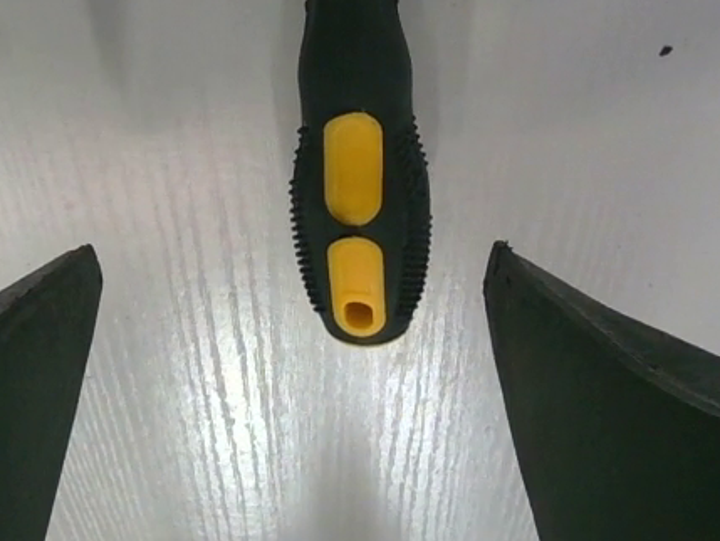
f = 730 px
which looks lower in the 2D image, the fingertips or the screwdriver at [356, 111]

the fingertips

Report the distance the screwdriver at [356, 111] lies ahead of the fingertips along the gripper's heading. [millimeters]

approx. 15mm

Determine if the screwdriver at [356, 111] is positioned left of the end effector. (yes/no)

no

